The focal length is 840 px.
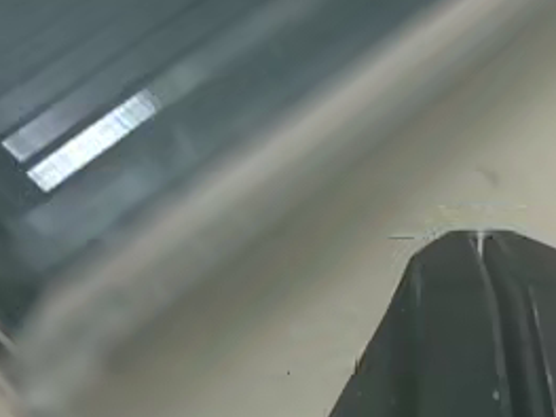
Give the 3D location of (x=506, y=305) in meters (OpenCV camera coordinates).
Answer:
(0.020, 0.009, 0.071)

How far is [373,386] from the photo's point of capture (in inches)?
2.76

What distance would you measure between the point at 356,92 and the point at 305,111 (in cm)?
1.4

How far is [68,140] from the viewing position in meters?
0.232

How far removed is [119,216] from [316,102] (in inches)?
2.19

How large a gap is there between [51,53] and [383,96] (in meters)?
0.098

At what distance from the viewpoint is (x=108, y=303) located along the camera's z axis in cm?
19.1

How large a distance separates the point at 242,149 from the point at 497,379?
15.1 centimetres

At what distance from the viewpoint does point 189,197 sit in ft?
0.666

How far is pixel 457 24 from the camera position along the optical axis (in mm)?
223

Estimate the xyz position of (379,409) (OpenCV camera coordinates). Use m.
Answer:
(0.008, 0.016, 0.067)

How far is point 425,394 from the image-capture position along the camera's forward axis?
0.210ft

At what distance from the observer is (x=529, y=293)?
7.2 cm

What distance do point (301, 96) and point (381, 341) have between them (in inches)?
6.00

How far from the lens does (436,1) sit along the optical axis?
9.26 inches

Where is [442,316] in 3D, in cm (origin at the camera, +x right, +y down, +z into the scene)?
(1.4, 0.9, 7.2)

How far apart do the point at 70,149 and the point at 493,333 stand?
0.178 meters

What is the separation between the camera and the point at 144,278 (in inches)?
7.64
